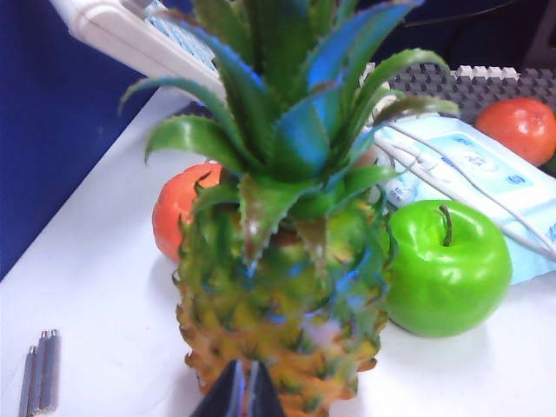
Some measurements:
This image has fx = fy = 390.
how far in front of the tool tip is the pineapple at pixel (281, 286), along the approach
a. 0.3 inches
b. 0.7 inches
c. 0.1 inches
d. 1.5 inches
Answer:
d.
